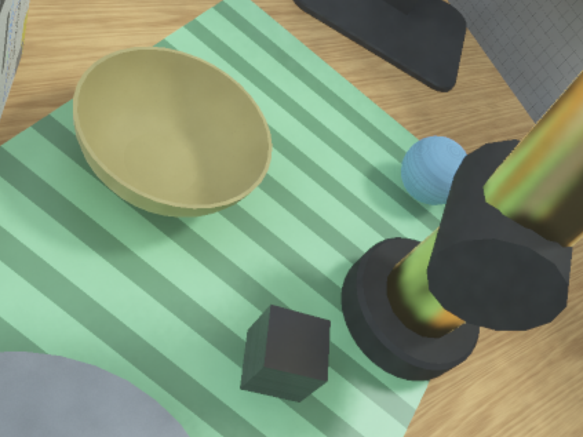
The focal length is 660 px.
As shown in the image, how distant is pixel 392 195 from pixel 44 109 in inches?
12.53

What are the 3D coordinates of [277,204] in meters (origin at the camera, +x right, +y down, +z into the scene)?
(-0.011, -0.012, 0.581)

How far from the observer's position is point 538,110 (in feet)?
2.914

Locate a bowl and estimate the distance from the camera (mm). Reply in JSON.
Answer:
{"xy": [170, 131], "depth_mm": 568}

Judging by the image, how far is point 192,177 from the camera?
55.4 centimetres

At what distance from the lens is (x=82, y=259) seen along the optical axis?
0.481 metres

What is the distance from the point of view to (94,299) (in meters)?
0.468

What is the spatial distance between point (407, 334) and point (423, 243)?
0.075m

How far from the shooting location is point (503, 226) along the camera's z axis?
0.408 m

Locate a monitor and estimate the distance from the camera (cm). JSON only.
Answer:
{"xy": [433, 28], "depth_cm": 81.7}

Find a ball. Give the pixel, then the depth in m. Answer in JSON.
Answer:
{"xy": [432, 168], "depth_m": 0.608}

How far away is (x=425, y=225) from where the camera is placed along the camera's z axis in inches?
25.31

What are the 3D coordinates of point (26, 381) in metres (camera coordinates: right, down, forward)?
(-0.159, 0.098, 0.406)

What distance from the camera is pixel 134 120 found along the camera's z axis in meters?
0.556

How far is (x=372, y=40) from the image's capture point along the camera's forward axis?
2.461ft
